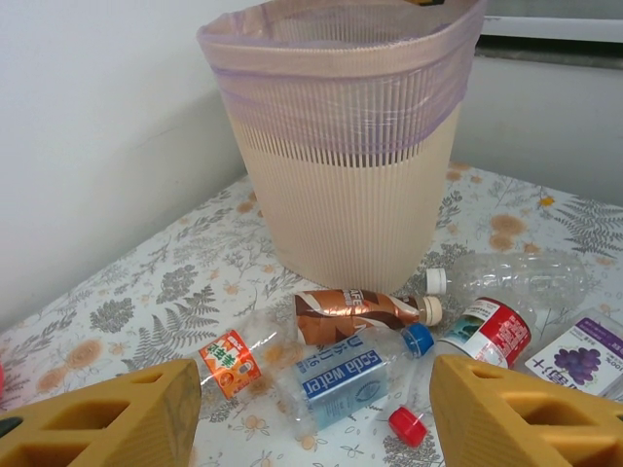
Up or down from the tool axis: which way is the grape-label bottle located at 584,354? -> down
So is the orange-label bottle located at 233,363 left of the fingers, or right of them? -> left
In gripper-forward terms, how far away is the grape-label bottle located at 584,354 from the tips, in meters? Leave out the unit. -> 0.201
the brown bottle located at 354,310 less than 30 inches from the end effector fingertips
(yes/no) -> yes
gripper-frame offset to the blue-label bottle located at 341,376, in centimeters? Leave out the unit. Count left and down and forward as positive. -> -2.6, 19.2, 18.7
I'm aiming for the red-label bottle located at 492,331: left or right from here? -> right
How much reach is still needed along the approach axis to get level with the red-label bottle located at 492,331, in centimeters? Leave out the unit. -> 20.9
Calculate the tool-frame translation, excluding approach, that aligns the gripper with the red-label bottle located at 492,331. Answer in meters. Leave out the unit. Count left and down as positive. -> -0.165, 0.159
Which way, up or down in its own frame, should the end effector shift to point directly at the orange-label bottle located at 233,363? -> down
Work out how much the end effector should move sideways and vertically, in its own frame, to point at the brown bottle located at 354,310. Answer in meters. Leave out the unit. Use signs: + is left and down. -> -0.045, 0.175
